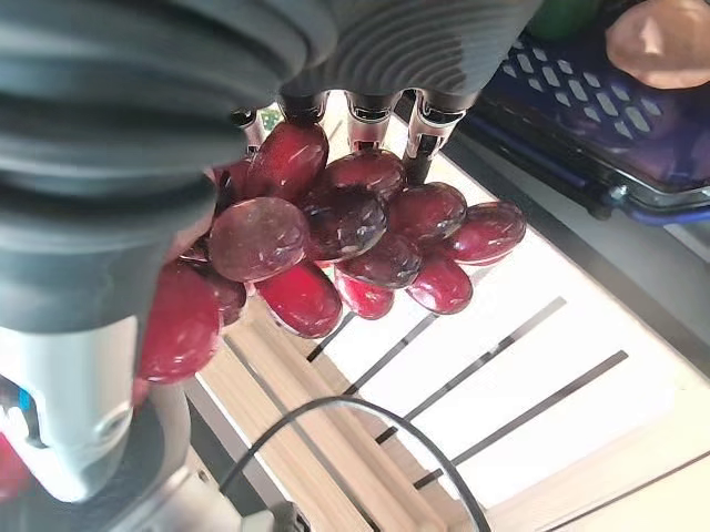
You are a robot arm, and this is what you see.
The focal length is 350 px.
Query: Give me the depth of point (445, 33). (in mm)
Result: 72 mm
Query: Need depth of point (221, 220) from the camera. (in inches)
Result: 3.5 in
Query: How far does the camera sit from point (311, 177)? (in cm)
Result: 11.2 cm
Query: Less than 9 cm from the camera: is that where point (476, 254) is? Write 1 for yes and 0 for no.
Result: 0
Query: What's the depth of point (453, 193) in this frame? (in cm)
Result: 12.9 cm
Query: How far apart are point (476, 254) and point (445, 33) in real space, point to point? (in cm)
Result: 7.9 cm
